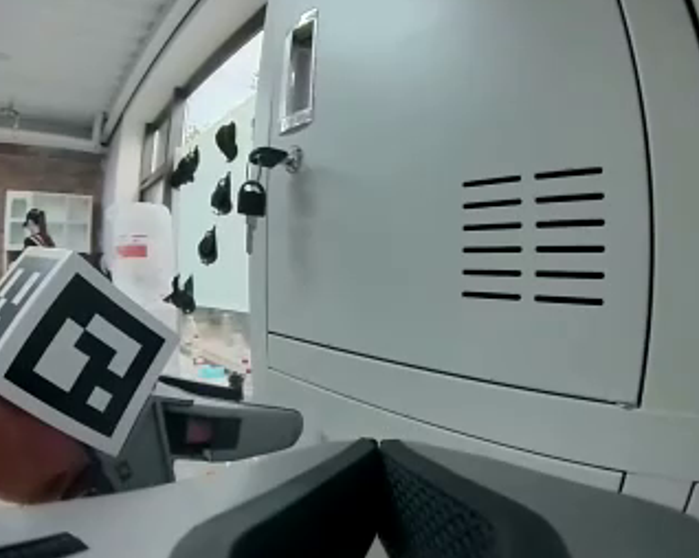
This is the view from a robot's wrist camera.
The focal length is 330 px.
measured depth of the point at 451,554:
67 mm
distance from camera to the point at 423,332:
175 mm
measured distance the point at 363,62 to the point at 451,554:
253 mm
farther from viewpoint the point at 363,62 vs the point at 423,126:
The point at 363,62
